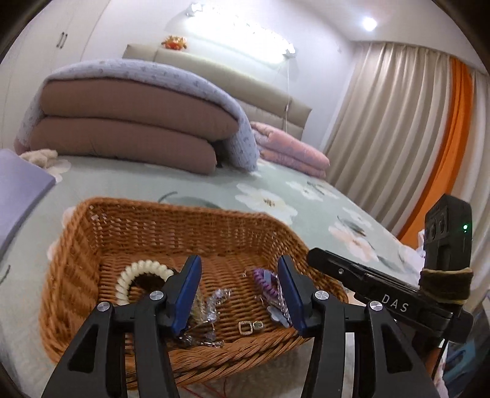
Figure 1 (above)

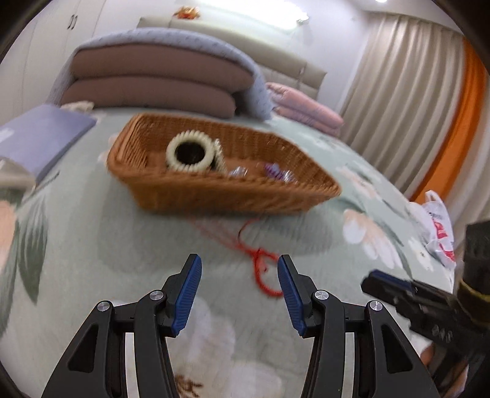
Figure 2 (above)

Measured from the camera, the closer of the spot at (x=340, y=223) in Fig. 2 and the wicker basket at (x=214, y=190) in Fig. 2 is the wicker basket at (x=214, y=190) in Fig. 2.
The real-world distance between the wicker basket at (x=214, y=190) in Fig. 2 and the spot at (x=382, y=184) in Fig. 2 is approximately nine hundred sixty-three millimetres.
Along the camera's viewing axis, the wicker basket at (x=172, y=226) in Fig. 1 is two hundred twenty-three millimetres out.
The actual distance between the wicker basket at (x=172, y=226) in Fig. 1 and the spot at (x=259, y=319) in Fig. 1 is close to one hundred fifty-two millimetres.
